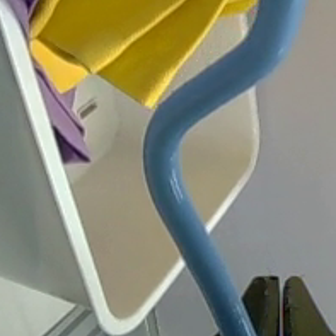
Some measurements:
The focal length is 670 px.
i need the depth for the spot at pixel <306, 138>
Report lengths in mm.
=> 627 millimeters.
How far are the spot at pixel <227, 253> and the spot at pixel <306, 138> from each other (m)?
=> 0.175 meters.
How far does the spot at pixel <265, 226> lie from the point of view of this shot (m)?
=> 0.692 meters.
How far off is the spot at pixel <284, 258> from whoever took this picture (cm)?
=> 69.7 centimeters.
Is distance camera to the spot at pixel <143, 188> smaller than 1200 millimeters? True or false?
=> True.
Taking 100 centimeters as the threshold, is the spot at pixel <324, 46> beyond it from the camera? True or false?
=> False.
